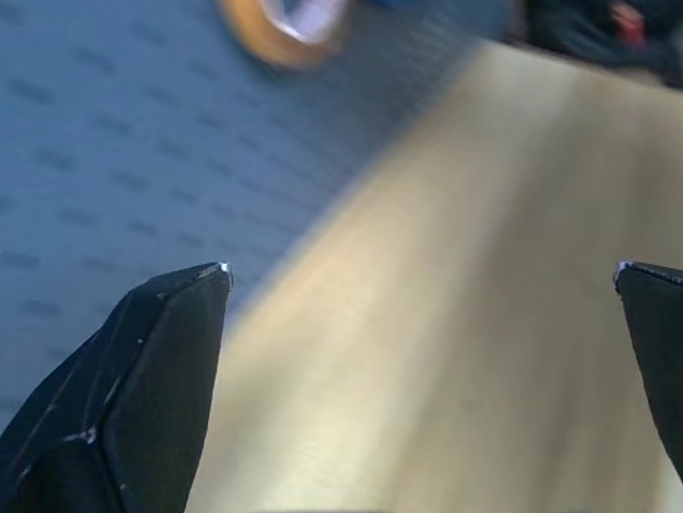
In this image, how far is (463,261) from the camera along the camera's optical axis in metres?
0.37

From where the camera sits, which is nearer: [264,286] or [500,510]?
[500,510]

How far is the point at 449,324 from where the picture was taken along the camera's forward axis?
336mm

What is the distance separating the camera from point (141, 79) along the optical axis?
19.4 cm

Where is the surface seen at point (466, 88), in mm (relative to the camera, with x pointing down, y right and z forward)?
(-160, 119, 538)

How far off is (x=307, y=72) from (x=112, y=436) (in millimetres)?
249

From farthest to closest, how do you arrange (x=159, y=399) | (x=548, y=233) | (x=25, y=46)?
(x=548, y=233)
(x=25, y=46)
(x=159, y=399)

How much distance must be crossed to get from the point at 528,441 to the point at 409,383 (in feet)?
0.22

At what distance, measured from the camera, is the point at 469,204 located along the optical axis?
1.358ft

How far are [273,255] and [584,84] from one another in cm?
40.0

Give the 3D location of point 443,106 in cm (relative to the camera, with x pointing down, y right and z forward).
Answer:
(-13.5, 9.2, 51.1)

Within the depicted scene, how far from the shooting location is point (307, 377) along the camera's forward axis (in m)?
0.31

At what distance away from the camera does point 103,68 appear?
179 millimetres

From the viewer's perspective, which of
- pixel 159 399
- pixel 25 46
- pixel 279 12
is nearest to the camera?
pixel 159 399

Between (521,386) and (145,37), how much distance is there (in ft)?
0.81

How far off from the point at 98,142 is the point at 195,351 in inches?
4.89

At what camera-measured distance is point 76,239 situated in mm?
197

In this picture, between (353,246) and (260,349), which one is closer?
(260,349)

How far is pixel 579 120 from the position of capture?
1.662 ft

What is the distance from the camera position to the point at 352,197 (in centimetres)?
41.3

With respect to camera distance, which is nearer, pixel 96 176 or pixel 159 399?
pixel 159 399

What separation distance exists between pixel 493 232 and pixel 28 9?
1.017ft

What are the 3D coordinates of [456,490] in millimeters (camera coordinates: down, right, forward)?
(109, 54, 269)
